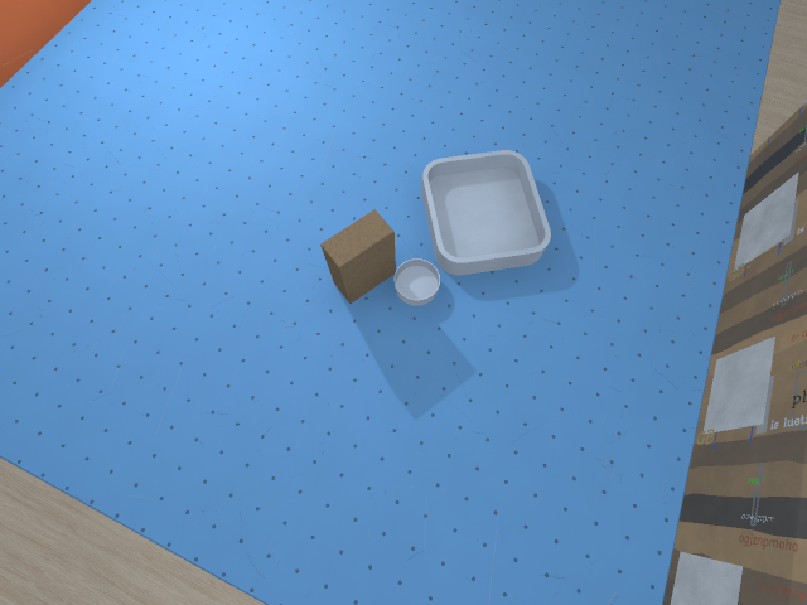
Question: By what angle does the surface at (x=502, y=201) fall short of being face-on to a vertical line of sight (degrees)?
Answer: Roughly 0 deg

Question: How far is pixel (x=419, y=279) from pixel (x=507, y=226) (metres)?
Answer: Roughly 0.132 meters

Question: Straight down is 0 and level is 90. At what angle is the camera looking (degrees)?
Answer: Roughly 22 deg

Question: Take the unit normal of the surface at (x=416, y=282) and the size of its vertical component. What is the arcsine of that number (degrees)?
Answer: Roughly 90 deg

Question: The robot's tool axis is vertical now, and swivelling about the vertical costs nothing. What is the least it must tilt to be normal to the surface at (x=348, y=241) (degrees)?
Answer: Roughly 0 deg

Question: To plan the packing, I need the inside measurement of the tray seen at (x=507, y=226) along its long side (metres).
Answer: Roughly 0.137 meters

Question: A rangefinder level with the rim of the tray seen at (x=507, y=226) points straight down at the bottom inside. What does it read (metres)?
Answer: Roughly 0.026 meters

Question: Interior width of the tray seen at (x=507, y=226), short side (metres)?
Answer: Roughly 0.122 meters

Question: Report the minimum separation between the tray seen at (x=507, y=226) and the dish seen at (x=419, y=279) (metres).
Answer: Roughly 0.012 meters

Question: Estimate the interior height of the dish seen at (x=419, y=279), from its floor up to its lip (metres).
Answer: Roughly 0.015 meters

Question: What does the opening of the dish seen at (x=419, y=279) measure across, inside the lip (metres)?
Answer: Roughly 0.051 meters

